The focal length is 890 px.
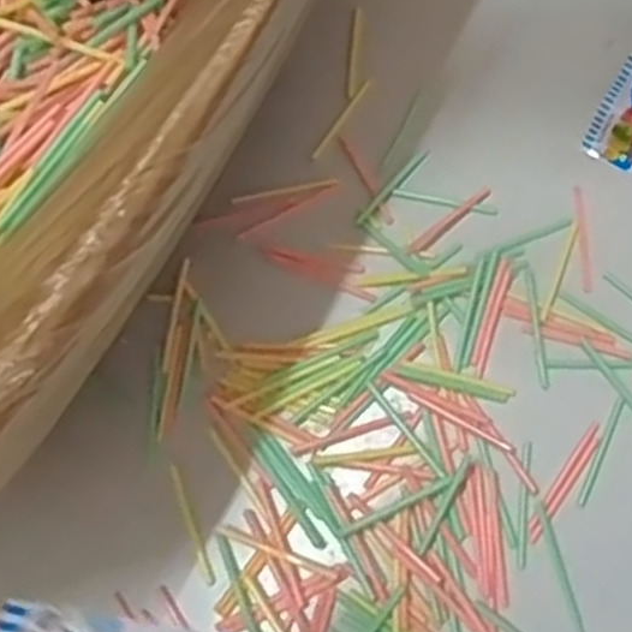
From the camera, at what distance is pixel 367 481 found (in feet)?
1.537

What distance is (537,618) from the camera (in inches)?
17.15

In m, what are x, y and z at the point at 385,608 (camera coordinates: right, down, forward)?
(0.036, 0.138, 0.450)

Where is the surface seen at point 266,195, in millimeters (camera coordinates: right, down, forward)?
(-26, -70, 519)

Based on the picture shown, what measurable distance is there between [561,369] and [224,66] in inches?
9.44

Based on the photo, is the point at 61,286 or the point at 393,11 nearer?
the point at 61,286

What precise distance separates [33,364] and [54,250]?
0.042 meters

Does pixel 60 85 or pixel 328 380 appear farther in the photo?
pixel 328 380

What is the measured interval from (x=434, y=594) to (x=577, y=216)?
21.0 cm

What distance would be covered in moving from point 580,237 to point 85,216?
27.0 centimetres

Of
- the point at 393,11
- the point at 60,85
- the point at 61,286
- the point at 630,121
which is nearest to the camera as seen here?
the point at 61,286

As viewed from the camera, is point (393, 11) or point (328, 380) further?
point (393, 11)

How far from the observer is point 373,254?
0.500 m

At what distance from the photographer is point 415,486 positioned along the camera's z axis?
461 millimetres

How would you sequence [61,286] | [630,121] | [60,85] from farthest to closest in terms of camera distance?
1. [630,121]
2. [60,85]
3. [61,286]

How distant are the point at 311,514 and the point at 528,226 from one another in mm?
189

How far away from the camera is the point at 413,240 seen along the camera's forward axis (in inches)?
19.20

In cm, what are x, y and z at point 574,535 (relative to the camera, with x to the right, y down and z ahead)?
(12.9, 10.8, 44.4)

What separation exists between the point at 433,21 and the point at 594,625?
0.356 metres

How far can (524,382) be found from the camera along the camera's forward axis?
466 millimetres

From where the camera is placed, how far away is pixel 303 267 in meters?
0.504

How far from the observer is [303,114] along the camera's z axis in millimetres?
525

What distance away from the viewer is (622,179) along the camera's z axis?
0.483 metres
